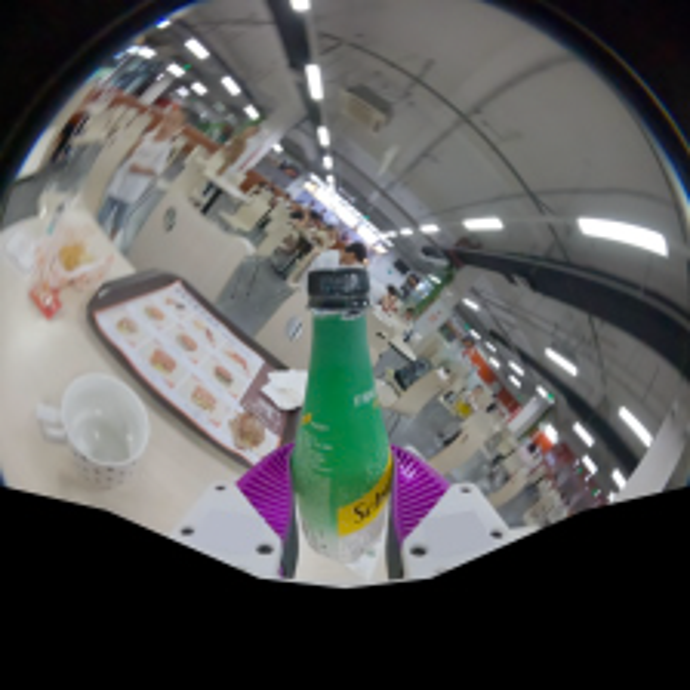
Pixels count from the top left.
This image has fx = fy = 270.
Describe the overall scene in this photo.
A fisheye view shows a gripper with purple fingers holding a green bottle with a black cap over a light-coloured table. A white cup and a tray with food pictures on it are on the table. Behind them is a large indoor dining area with tables, people and rows of bright ceiling lights.
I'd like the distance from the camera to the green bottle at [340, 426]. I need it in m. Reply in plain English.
It's about 0.09 m away.
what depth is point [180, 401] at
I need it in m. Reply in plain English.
The depth is 0.31 m.
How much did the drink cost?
Can't tell from the photo.
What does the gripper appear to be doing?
It appears to be gripping a bottle at a table.
